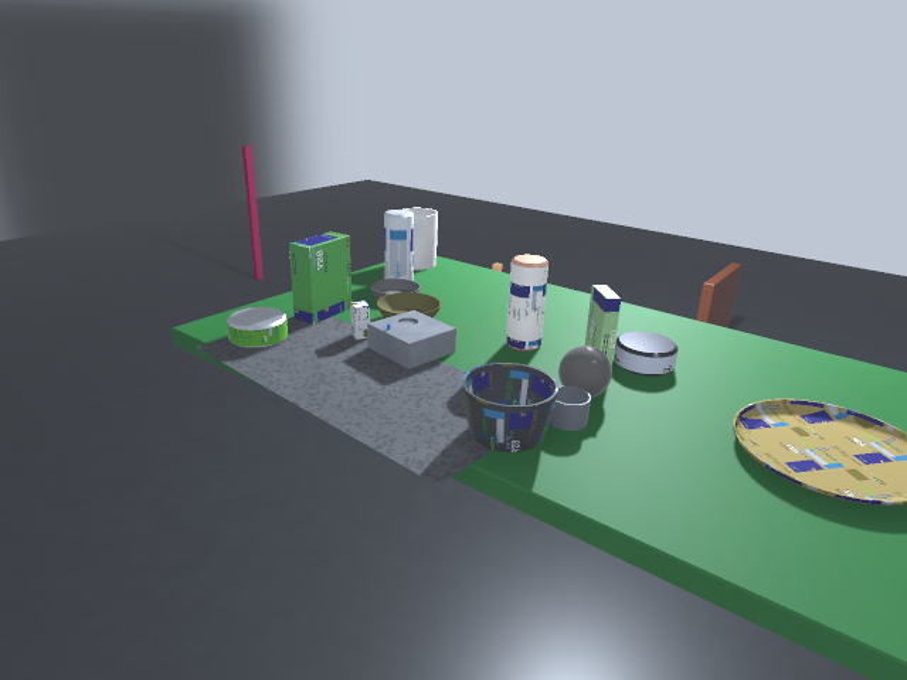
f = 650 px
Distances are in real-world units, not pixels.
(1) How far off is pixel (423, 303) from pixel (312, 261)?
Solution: 8 in
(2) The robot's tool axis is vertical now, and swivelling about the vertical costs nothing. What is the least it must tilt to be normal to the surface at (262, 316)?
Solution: 0°
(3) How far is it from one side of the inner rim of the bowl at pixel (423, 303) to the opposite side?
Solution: 4 in
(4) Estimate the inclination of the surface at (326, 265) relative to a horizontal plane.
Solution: 90°
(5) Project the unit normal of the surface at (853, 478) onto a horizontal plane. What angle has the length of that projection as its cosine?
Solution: 90°
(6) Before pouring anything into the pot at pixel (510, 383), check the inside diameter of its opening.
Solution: 4 in
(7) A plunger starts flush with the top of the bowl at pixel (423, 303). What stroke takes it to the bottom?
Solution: 1 in
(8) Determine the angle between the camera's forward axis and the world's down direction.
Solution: 67°
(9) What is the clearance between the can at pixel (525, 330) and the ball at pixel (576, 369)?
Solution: 4 in
